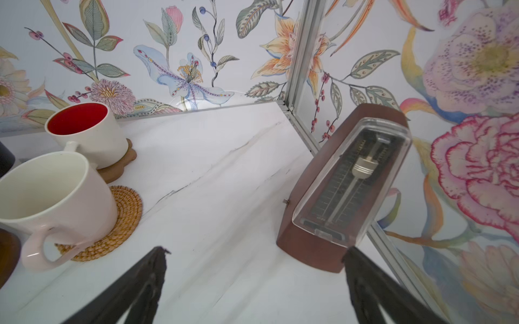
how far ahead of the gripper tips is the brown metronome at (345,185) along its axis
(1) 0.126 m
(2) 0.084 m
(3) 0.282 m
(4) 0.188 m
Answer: 2
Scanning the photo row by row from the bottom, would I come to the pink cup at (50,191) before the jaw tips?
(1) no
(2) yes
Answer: 1
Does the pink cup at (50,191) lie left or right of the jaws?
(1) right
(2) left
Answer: 2
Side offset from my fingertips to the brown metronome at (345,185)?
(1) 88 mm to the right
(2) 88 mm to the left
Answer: 1
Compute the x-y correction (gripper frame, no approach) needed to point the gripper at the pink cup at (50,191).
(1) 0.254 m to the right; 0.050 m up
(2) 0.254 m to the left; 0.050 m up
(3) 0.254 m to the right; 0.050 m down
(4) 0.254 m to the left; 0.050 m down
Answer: 4
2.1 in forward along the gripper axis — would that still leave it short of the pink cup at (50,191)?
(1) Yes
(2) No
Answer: 1
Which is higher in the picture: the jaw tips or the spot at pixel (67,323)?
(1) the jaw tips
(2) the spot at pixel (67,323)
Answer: 1
